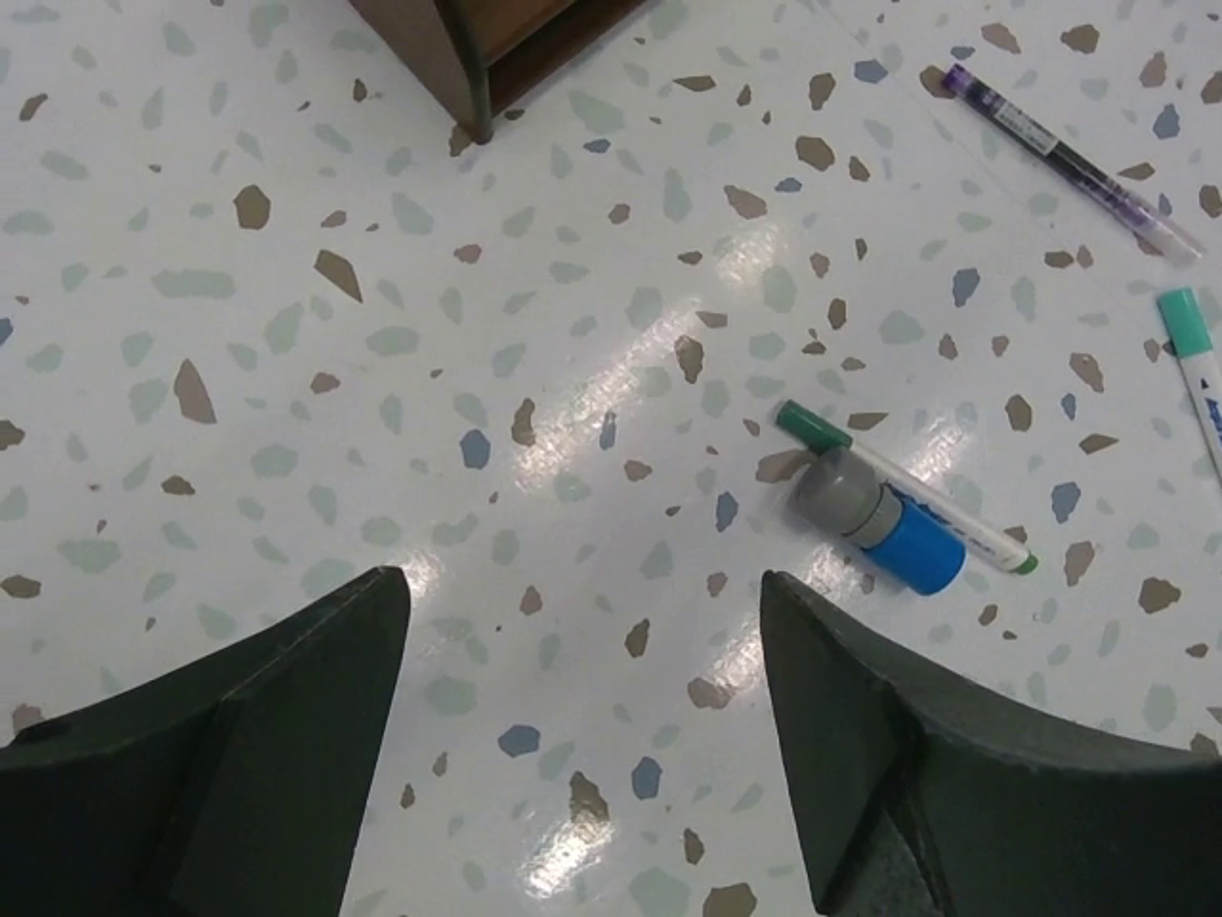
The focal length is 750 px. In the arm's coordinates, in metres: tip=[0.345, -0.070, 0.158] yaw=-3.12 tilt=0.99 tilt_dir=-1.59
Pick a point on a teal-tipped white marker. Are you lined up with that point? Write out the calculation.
Teal-tipped white marker: pixel (995, 545)
Going straight down, the gripper lands at: (577, 580)
Error right in the image ≈ 0.171 m
Error up in the image ≈ 0.013 m
Image right, in the arm's axes = (cos(yaw), sin(yaw)) = (cos(-3.12), sin(-3.12)) = (-1.000, -0.022)
Image up, in the arm's axes = (-sin(yaw), cos(yaw)) = (0.022, -1.000)
Move = error right × image right + error up × image up = 0.171 × (-1.000, -0.022) + 0.013 × (0.022, -1.000) = (-0.171, -0.017) m
New position = tip + move = (0.345, -0.070) + (-0.171, -0.017) = (0.174, -0.087) m
Distance to move = √((-0.171)² + (-0.017)²) = 0.172 m
Lined up (within 0.02 m)? 0.172 ≥ 0.02, so no
